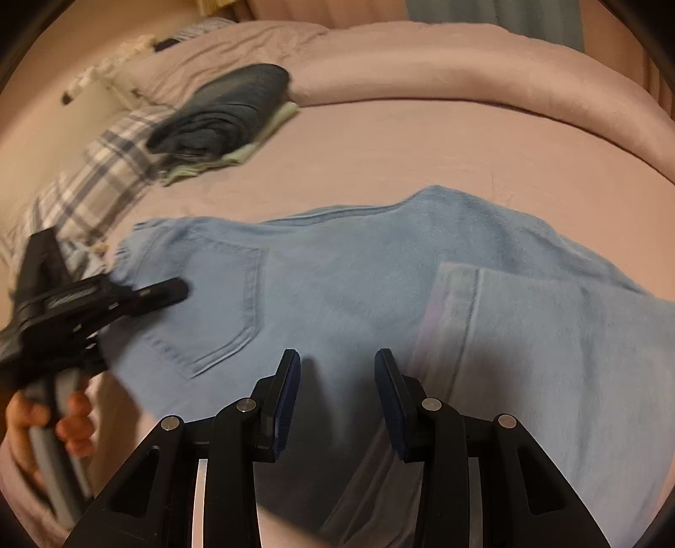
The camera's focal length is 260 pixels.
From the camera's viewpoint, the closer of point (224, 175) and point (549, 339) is point (549, 339).
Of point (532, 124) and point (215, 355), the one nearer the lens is point (215, 355).
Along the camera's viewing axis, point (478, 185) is 0.159 metres out.
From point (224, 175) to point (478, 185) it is 0.280 metres.
